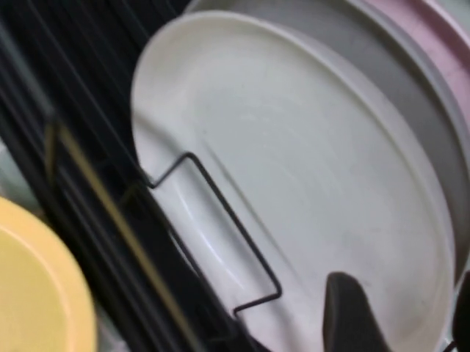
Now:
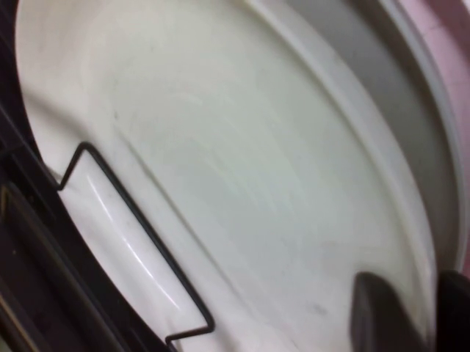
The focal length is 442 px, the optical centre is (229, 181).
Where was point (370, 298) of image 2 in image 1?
on the gripper
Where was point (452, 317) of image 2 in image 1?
on the gripper
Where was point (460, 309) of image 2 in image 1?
on the gripper
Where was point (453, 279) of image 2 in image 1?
on the gripper
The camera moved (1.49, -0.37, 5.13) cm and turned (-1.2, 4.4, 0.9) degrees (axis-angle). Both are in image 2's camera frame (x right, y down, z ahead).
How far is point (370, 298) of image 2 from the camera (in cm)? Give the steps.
Match in image 1: it moves with the camera, so can't triangulate
Depth ≈ 9.6 cm
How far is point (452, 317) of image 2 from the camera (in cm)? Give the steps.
Match in image 1: it moves with the camera, so can't triangulate
Depth ≈ 10.6 cm
